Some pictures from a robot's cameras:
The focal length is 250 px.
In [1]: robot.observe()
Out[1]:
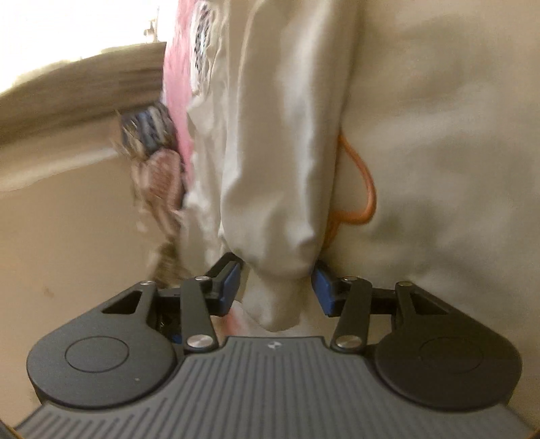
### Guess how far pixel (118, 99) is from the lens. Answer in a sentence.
That's 1.4 metres.

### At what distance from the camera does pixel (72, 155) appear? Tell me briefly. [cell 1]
1.5 metres or so.

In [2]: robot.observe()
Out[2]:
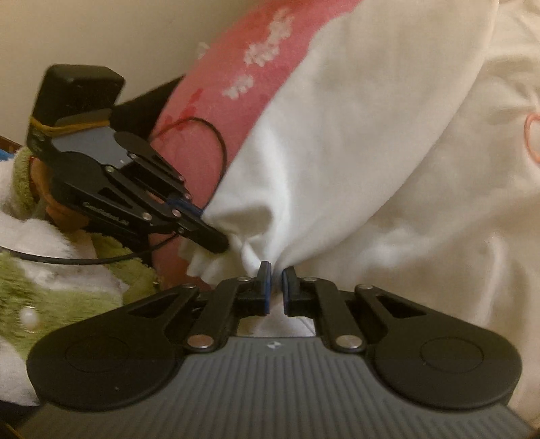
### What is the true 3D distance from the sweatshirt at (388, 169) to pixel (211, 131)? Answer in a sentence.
It's about 0.2 metres.

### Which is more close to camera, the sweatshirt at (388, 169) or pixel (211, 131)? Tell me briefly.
Going with the sweatshirt at (388, 169).

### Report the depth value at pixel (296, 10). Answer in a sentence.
The depth is 0.3 metres.

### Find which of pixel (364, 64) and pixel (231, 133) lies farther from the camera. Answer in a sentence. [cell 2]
It's pixel (231, 133).

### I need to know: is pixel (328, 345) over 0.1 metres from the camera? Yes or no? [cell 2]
No

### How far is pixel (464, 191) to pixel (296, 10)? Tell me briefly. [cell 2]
0.3 metres

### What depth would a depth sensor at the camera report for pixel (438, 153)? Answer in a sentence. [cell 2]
I'd estimate 0.2 metres.

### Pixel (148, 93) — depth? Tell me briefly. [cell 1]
Approximately 1.5 metres.

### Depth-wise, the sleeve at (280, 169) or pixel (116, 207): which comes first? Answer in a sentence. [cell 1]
The sleeve at (280, 169) is closest.

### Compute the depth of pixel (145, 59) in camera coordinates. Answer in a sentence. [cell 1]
The depth is 1.3 metres.

